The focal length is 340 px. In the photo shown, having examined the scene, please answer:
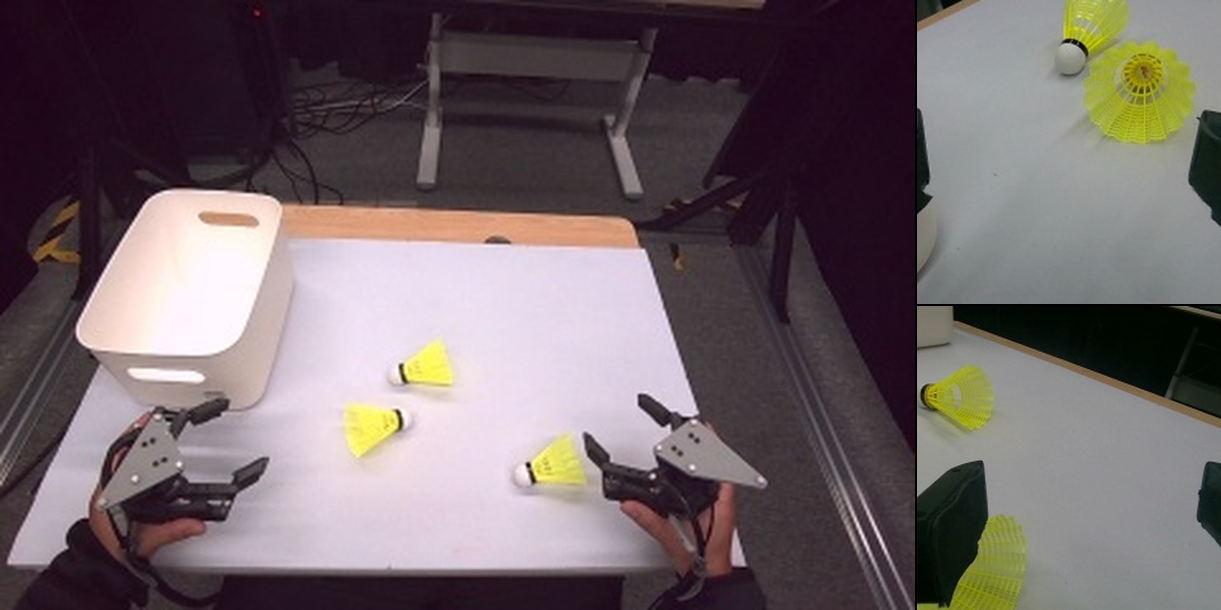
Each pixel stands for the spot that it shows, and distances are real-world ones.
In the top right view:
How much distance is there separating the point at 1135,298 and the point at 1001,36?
0.328m

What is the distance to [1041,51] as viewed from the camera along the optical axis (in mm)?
340

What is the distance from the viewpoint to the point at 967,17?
1.481 feet

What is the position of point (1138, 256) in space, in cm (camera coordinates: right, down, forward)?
(3.2, 4.9, 16.2)

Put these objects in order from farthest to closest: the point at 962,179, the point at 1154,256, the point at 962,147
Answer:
the point at 962,147, the point at 962,179, the point at 1154,256

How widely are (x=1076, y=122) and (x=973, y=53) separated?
0.184 meters

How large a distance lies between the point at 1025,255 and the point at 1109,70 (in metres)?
0.130

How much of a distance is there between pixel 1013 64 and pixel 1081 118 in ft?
0.392

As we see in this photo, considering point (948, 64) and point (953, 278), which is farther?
point (948, 64)

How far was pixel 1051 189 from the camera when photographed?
0.652 feet

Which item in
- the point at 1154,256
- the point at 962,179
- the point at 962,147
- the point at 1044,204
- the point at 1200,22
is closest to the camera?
the point at 1154,256

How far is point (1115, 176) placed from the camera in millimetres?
201

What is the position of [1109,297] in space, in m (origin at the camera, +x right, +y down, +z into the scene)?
(0.017, 0.063, 0.149)

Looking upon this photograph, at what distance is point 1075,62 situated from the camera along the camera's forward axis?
283 millimetres

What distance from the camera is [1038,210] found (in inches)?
7.40

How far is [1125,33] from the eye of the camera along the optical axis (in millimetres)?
347

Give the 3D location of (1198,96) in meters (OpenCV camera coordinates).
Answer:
(0.093, -0.040, 0.251)

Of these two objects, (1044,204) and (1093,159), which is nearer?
(1044,204)

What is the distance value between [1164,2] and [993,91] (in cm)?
24.3

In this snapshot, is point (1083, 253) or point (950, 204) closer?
point (1083, 253)

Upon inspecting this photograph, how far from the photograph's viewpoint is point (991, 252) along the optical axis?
170 millimetres

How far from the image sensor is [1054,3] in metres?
0.443

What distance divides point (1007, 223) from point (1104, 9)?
0.684 ft
